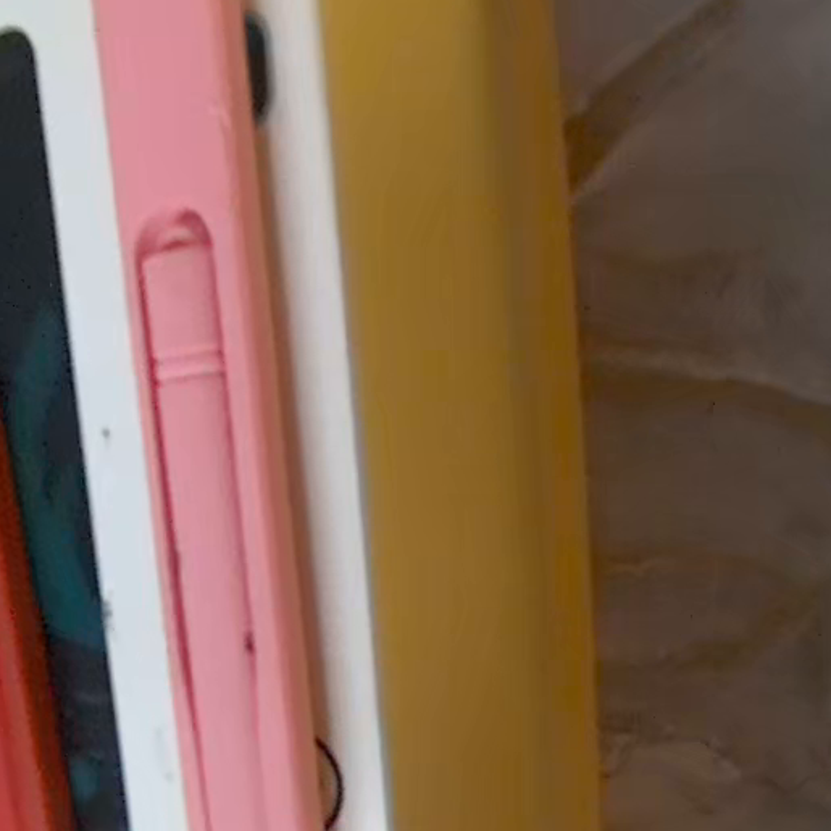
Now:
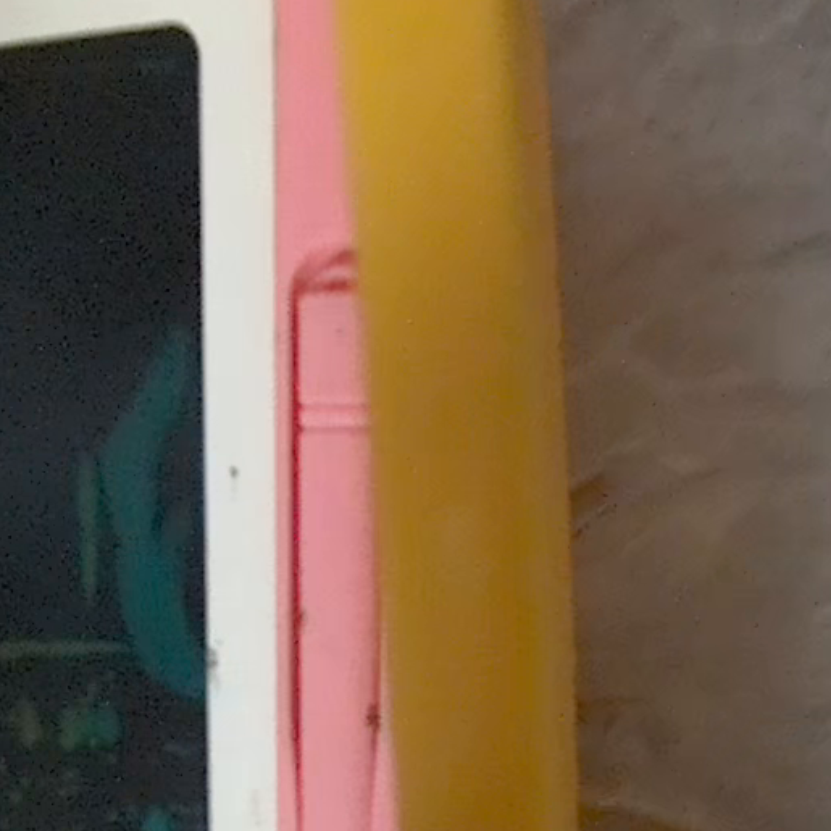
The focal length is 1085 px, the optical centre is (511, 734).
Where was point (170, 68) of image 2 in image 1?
moved
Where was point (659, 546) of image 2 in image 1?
[791, 65]
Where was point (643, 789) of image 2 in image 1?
[758, 357]
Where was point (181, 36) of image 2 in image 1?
moved
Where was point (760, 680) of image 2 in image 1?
out of view
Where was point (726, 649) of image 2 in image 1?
out of view
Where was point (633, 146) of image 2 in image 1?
out of view
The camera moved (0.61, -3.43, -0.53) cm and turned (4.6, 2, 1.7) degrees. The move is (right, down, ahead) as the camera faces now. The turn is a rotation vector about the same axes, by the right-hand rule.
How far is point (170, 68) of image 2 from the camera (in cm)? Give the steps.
In image 1: it moved, so can't triangulate
Depth by eye ≈ 11.3 cm
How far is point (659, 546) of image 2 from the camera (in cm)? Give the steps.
In image 1: (791, 65)
Lens distortion: small, but non-square pixels can throw off triangulation
Depth by eye ≈ 11.7 cm
